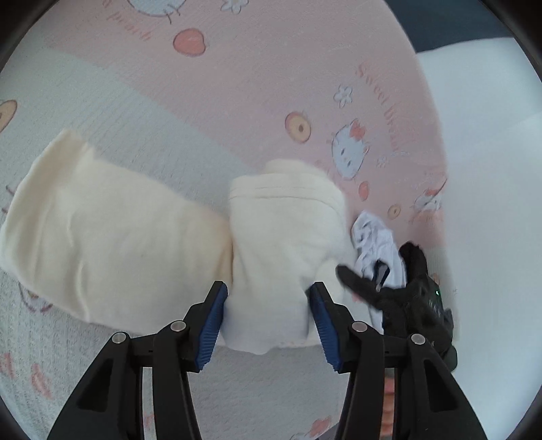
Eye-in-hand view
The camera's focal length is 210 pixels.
1. From the camera's point of view, how much farther is the point at (372, 132) than the point at (164, 225) in centimeters?
28.6 centimeters.
2. From the camera's point of view, how much farther is the point at (413, 228) than the point at (209, 133) in centimeters?
44.4 centimeters.
3. From the camera's point of view, how much farther is the point at (402, 278) than the point at (336, 112) in centimeters?
9.1 centimeters.
4. What distance separates the point at (325, 95) from the camera in centimeters?
33.4 centimeters.
5. Calculate the distance from the point at (372, 132) to the point at (413, 228). Answer in centimeters.
44.9 centimeters.
6. Find the distance between the point at (402, 278) and the point at (164, 225). Answer in centimeters.
54.7 centimeters.
